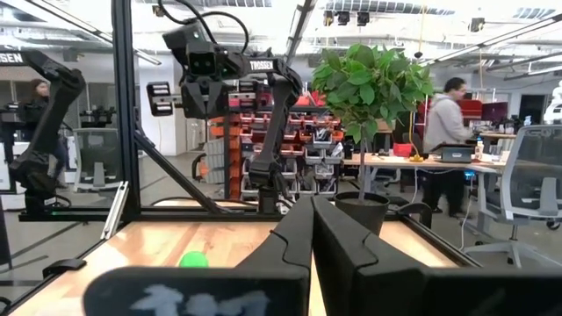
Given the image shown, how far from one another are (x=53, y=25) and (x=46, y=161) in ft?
15.97

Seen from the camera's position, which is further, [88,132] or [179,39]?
[88,132]

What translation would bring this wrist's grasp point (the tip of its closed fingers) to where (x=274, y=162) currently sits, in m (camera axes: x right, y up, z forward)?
(-0.030, 0.009, 0.628)

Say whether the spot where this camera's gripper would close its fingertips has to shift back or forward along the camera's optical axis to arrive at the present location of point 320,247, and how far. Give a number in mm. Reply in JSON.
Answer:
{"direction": "back", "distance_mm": 24}

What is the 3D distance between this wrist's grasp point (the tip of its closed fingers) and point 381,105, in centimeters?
44.4

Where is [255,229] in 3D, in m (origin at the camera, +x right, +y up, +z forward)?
(-0.065, -0.171, 0.691)

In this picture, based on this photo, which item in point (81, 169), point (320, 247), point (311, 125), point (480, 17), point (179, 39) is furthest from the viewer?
point (480, 17)

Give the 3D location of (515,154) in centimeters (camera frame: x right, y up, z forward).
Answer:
(156.2, 2.8, 188.4)

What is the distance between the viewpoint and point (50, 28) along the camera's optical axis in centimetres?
424.3

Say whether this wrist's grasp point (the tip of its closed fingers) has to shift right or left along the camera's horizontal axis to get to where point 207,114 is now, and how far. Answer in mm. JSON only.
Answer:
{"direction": "left", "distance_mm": 126}

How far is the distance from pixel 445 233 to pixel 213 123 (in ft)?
7.72

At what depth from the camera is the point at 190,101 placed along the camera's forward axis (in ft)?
1.51

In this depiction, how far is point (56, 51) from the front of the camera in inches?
173.06

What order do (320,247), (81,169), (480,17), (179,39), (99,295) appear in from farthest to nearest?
1. (480,17)
2. (81,169)
3. (179,39)
4. (320,247)
5. (99,295)

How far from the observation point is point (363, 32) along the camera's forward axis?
426.5cm

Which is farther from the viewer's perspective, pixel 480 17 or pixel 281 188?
pixel 480 17

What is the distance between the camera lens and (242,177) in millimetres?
2514

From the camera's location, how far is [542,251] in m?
2.22

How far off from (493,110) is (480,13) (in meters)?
1.33

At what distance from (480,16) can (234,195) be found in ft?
13.32

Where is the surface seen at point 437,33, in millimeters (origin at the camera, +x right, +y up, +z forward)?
(2420, 1948, 4372)

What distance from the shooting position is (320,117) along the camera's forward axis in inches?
90.09

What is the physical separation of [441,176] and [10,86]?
6.04m

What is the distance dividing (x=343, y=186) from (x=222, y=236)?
231.7cm

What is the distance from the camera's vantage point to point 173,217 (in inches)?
28.77

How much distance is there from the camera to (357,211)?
587 mm

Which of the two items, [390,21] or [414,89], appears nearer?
[414,89]
